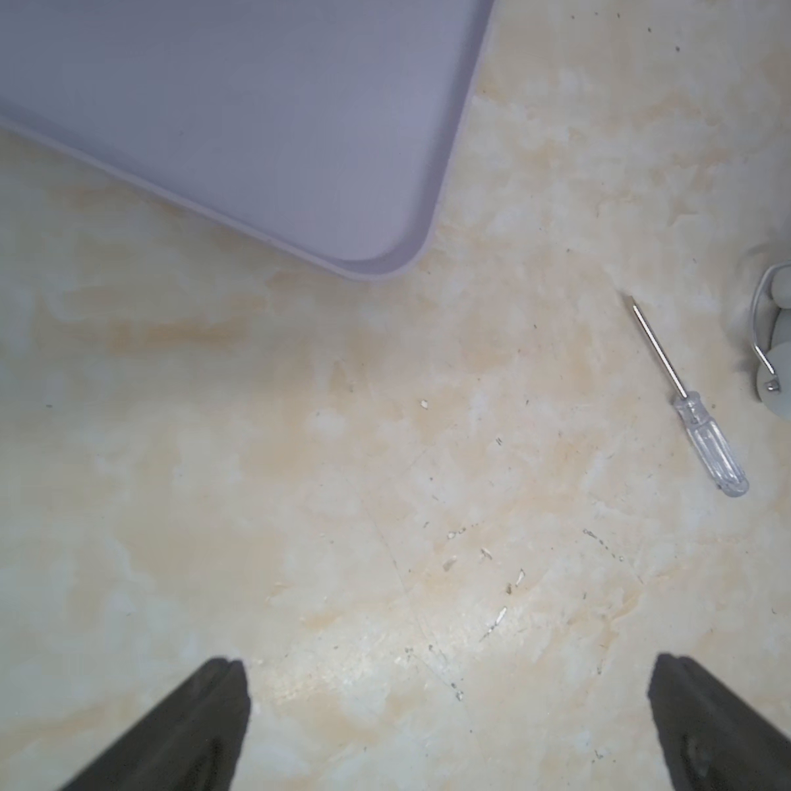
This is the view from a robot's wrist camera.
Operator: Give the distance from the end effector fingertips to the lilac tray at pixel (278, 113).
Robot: about 19.9cm
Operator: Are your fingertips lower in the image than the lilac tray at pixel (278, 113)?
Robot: yes
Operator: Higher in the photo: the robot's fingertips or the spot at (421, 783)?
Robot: the robot's fingertips
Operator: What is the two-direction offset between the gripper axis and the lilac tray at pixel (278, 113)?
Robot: left: 6.4cm / up: 11.0cm
